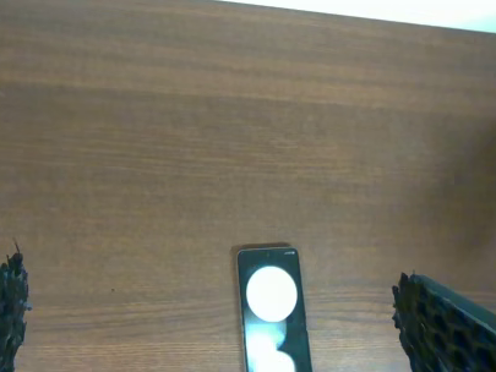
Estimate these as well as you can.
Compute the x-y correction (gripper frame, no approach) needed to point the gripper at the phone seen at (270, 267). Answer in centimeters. Right: 5.5 centimeters and down: 23.5 centimeters.
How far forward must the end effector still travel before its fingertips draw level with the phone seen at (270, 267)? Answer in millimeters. 268 millimeters.
